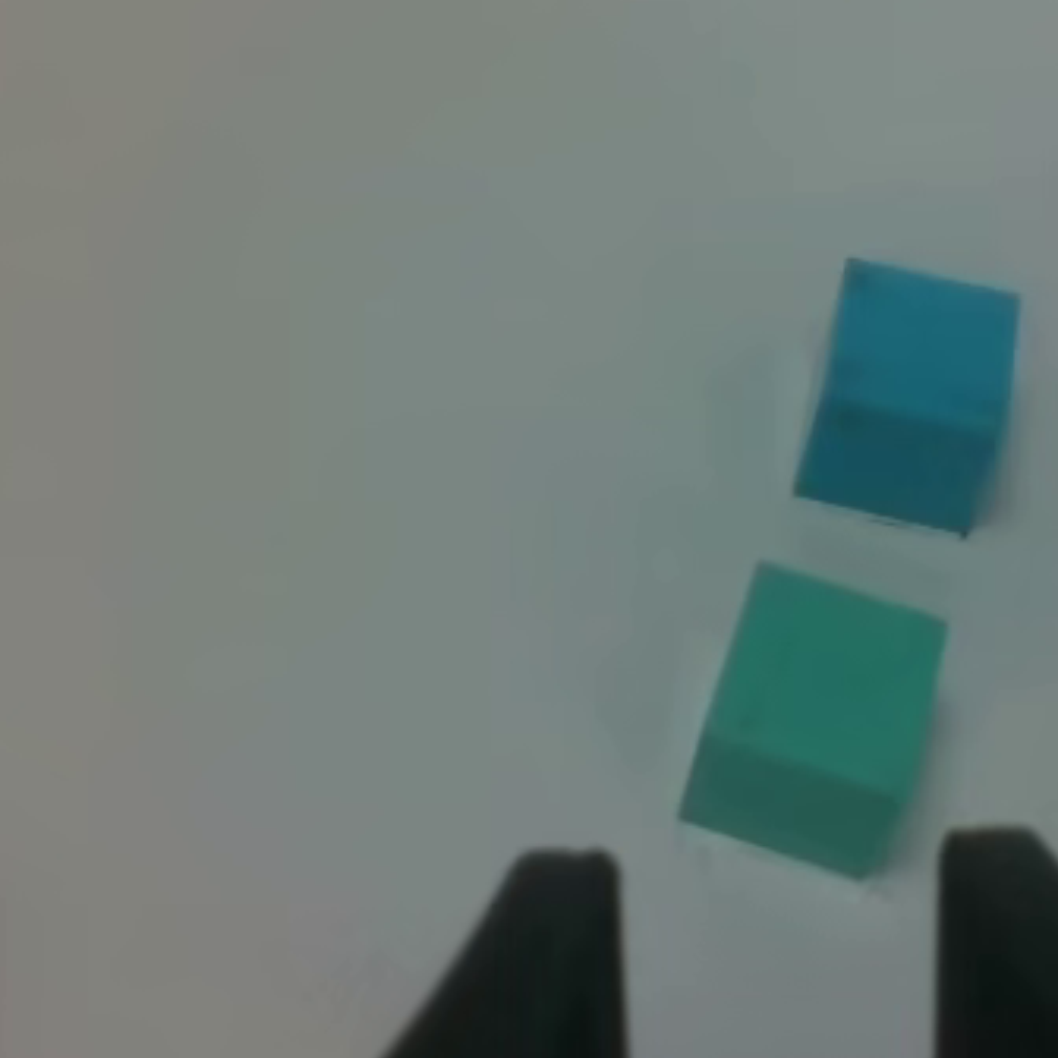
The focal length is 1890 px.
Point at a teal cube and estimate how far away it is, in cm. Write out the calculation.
Pixel: (813, 716)
Opposite edges: (780, 852), (864, 592)
Size in pixels = sqrt((864 - 780)^2 + (852 - 592)^2) = 273 px
Real size: about 5.4 cm
Depth = focal length * real size / size in pixels = 1890 * 5.4 / 273 = 37.4 cm
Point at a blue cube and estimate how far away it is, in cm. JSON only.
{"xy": [914, 398], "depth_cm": 40.5}
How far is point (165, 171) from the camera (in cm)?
46.9
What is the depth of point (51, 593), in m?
0.393
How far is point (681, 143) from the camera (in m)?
0.501
